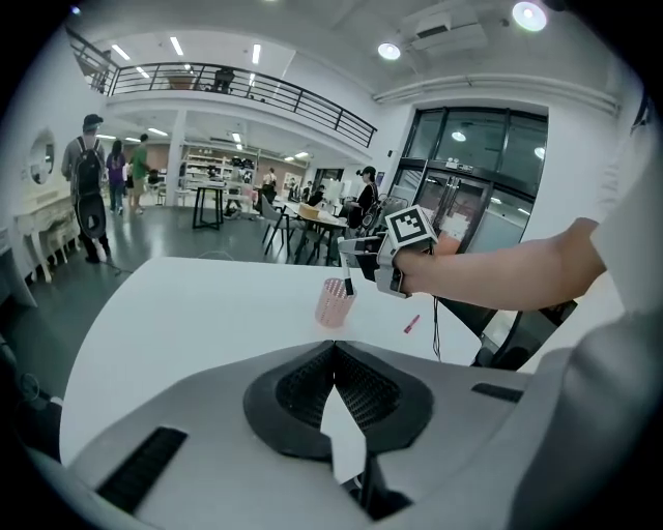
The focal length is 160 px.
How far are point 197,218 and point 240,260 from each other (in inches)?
74.12

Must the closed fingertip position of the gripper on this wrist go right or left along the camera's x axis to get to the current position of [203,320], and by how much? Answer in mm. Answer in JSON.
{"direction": "left", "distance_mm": 291}

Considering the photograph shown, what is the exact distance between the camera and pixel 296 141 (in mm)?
4243

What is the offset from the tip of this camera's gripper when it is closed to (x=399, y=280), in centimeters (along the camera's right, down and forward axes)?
(11.6, -2.4, 16.9)

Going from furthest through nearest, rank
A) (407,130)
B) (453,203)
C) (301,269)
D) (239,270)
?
1. (407,130)
2. (453,203)
3. (301,269)
4. (239,270)

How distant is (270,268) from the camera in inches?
21.56

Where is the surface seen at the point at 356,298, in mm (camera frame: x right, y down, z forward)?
(85, 123, 545)

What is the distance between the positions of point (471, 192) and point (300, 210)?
11.748ft

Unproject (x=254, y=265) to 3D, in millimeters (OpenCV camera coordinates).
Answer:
(-282, 5, 527)

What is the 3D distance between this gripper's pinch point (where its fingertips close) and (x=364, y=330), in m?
0.34

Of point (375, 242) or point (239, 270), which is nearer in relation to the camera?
point (375, 242)

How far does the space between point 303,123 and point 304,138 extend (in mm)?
660

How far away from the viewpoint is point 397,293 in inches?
10.68

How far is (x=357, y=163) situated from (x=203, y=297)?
586.7 cm

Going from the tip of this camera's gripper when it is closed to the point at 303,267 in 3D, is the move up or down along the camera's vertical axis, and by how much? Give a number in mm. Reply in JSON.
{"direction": "up", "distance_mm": 40}

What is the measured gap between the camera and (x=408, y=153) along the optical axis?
3.87 metres

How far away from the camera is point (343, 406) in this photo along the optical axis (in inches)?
8.57

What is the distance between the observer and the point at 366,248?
0.31m

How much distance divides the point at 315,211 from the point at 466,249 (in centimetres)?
320.0

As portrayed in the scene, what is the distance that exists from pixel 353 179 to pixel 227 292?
586.4 cm

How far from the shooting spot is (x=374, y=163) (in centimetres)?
447.2

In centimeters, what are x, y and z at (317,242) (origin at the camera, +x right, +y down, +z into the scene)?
(-19.6, -27.3, 196.7)

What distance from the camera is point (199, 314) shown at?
0.923 ft

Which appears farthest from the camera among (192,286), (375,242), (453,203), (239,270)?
(453,203)

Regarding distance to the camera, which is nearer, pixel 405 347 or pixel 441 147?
pixel 405 347

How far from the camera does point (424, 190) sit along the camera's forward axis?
3.48 metres

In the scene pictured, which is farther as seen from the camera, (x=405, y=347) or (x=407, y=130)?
(x=407, y=130)
